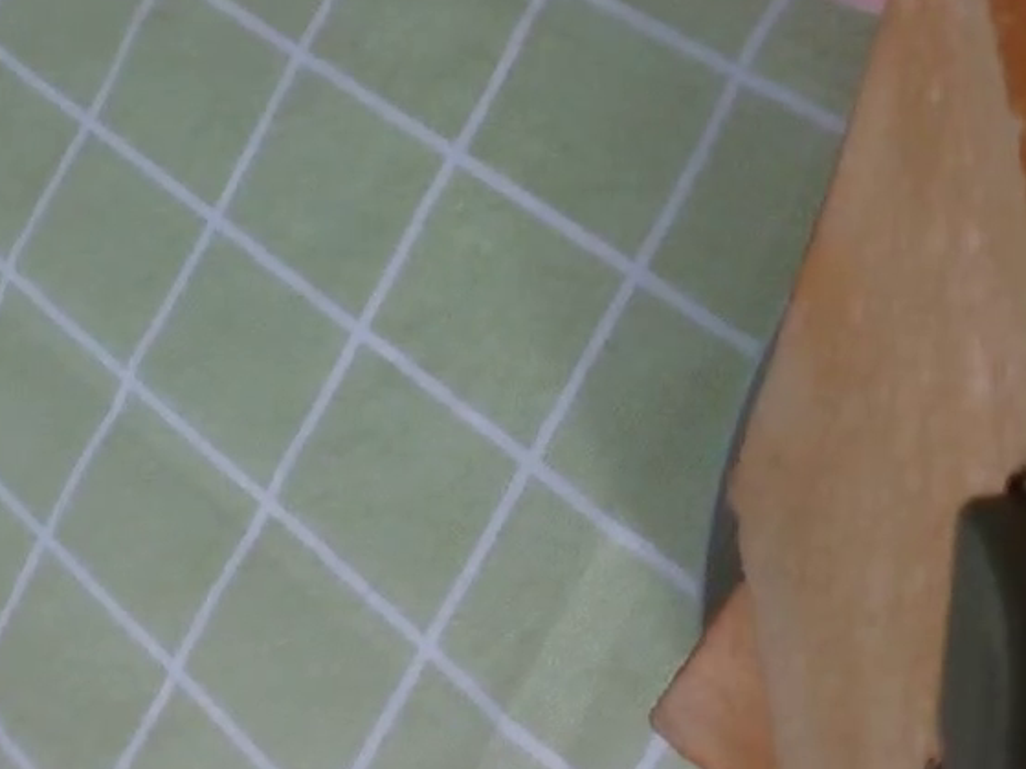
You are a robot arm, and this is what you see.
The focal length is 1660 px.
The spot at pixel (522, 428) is 0 mm above the tabletop.
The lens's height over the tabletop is 265 mm.
